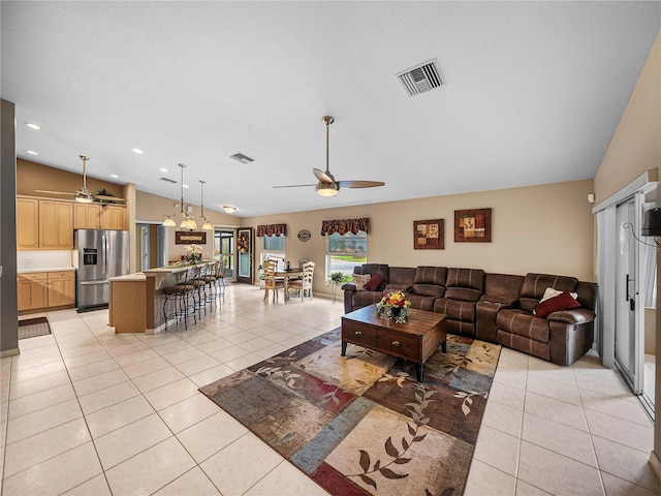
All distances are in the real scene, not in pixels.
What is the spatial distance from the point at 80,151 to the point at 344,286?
18.4 ft

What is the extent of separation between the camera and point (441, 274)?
5.15 metres

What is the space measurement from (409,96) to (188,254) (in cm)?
533

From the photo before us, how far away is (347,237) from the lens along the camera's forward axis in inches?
276

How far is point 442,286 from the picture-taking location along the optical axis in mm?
5055

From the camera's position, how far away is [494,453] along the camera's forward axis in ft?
6.09

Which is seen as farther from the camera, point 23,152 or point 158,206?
point 158,206

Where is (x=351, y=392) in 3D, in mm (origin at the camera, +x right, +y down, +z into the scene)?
(214, 1459, 2609)

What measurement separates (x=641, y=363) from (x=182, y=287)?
6013mm

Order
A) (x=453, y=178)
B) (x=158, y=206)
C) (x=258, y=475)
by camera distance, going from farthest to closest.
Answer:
(x=158, y=206) > (x=453, y=178) > (x=258, y=475)

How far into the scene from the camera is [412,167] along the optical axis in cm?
408

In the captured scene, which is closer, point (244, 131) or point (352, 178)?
point (244, 131)

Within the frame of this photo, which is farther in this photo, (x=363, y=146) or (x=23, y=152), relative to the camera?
(x=23, y=152)

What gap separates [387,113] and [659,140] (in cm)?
203

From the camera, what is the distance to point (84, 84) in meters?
2.70

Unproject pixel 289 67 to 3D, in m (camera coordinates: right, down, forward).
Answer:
(-0.35, -1.54, 2.20)

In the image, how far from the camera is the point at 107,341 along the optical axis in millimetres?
3891

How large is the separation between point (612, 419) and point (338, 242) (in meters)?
5.70

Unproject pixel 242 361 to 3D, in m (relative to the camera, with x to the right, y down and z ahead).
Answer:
(-1.13, 1.44, 3.29)

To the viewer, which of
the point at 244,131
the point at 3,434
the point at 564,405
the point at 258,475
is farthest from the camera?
the point at 244,131

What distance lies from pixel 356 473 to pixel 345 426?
17.3 inches

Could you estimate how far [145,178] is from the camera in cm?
600

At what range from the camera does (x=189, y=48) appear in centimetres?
207
